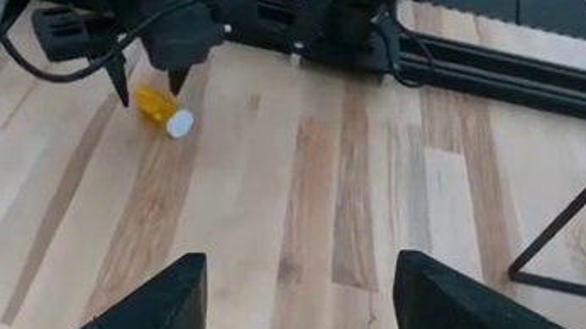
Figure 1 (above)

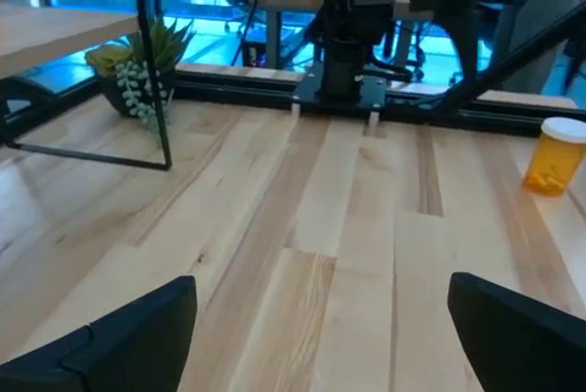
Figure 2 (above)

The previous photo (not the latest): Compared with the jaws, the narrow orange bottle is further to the left in the image.
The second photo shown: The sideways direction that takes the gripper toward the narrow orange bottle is right.
